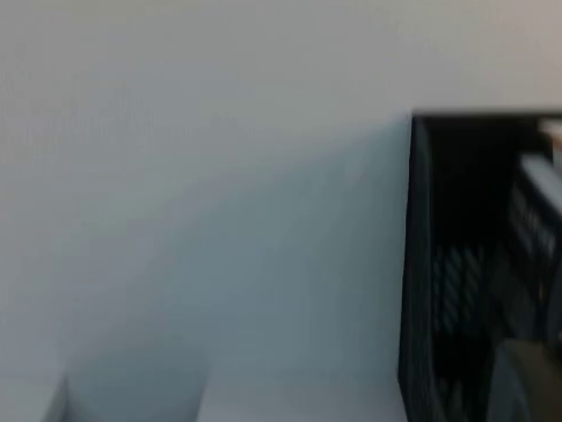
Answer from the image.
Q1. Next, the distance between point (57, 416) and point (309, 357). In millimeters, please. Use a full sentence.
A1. The actual distance between point (57, 416) and point (309, 357) is close to 229 millimeters.

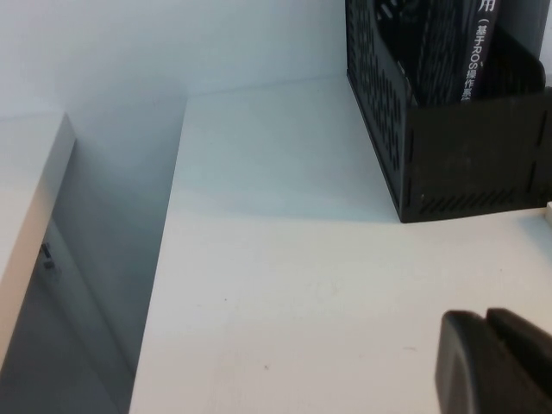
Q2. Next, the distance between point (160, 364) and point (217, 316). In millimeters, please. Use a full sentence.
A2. The actual distance between point (160, 364) and point (217, 316) is close to 42 millimeters.

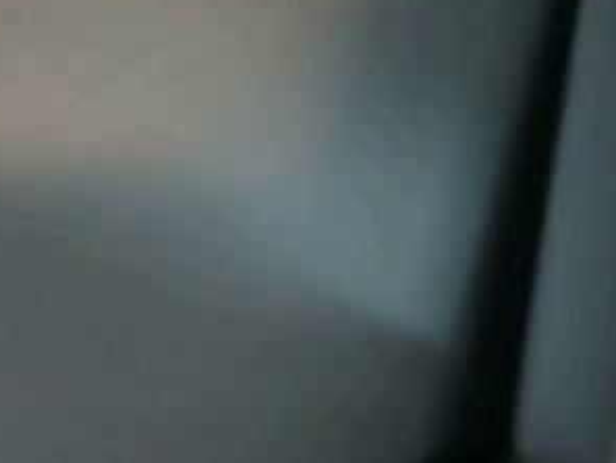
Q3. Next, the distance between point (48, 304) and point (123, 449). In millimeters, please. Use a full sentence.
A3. The actual distance between point (48, 304) and point (123, 449) is close to 14 millimeters.

